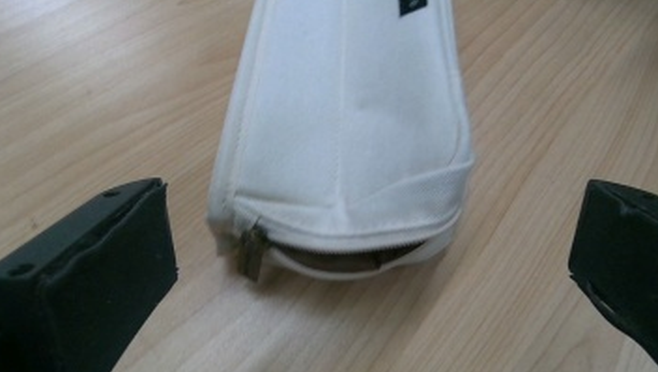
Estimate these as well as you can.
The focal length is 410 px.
**Question:** Work out how far pixel (602, 301) is from the camera's viewpoint. [metres] A rough figure will do.
**Answer:** About 0.08 m

**Question:** What is the range offset of pixel (514, 100) behind pixel (167, 163) (metres)? A rough figure will do.
**Answer:** About 0.03 m

**Question:** From the camera's point of view, which is nearer: pixel (156, 27) or pixel (88, 221)?
**Answer:** Pixel (88, 221)

**Question:** From the camera's viewpoint, is pixel (591, 156) closer in than pixel (131, 12)?
**Answer:** Yes

**Question:** How long would a straight line from pixel (167, 163) to pixel (131, 12) be (metres)? A rough figure will do.
**Answer:** About 0.12 m

**Question:** Determine the distance from pixel (88, 221) to pixel (591, 156). [metres] A rough figure will do.
**Answer:** About 0.23 m

